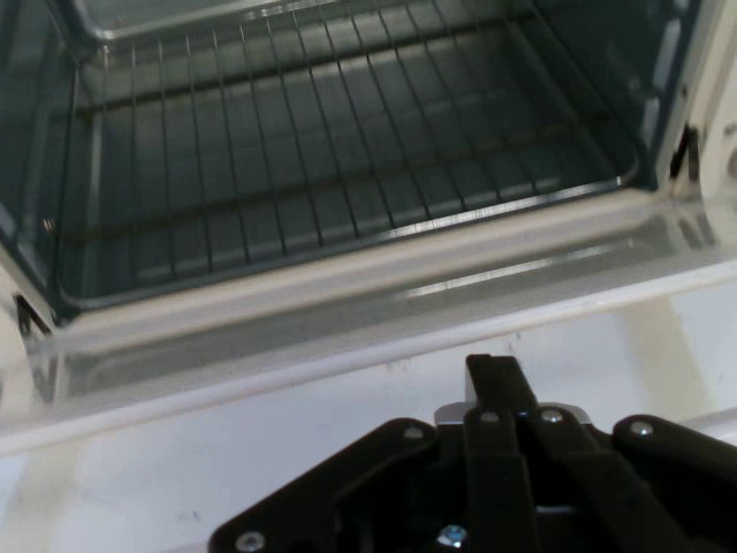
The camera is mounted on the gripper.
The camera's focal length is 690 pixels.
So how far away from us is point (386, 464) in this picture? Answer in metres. The depth is 0.120 metres.
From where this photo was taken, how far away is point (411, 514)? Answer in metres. Somewhere near 0.129 metres.
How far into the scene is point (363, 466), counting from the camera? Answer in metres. Point (363, 466) sits about 0.120 metres away.
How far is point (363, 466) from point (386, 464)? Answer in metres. About 0.004 metres, straight-line.
